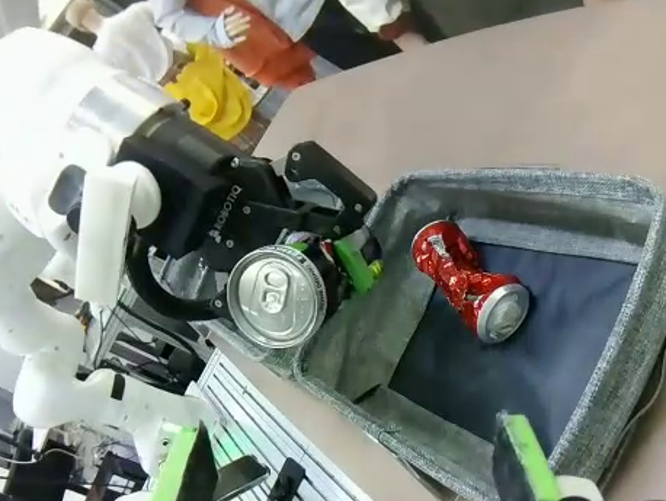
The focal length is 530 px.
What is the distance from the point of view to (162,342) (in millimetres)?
2403

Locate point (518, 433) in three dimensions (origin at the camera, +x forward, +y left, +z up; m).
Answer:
(0.121, -0.047, -0.045)

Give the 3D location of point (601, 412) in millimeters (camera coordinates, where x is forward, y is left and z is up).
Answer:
(256, -148, -87)

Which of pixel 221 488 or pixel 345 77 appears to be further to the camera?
pixel 345 77

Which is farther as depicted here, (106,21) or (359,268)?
(106,21)

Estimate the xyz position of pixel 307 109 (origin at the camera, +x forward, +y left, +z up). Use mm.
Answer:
(1101, 54, 299)

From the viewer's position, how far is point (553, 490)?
9.7cm

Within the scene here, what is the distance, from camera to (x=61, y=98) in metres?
0.32

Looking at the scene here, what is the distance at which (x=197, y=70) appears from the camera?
8.279ft

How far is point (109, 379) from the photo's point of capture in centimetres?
97.9

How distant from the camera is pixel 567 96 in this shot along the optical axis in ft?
1.63

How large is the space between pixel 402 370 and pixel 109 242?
31.2 cm

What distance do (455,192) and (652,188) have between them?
0.20 m

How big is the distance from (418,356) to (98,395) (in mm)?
746

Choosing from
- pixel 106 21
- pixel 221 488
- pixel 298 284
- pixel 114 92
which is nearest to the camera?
pixel 298 284

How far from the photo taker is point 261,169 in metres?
0.32

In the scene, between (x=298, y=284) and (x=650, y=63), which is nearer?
(x=298, y=284)

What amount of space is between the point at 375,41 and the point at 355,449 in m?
1.09

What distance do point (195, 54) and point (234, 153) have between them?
2452mm

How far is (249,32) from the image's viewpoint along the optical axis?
1299mm

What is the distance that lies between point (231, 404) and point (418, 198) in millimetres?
681

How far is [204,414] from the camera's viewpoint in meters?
1.07

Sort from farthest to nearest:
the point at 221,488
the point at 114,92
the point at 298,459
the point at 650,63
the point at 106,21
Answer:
the point at 106,21, the point at 298,459, the point at 221,488, the point at 650,63, the point at 114,92
